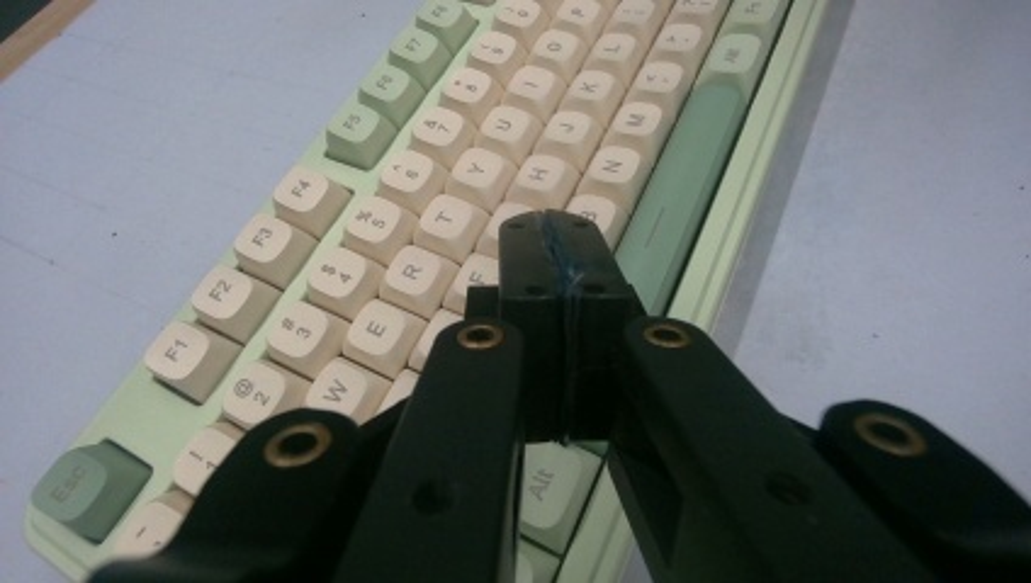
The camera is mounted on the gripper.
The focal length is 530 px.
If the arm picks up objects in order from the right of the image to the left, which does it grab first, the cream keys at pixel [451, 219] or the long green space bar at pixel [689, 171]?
The long green space bar.
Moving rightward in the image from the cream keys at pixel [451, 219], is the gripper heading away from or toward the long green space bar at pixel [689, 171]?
Toward.
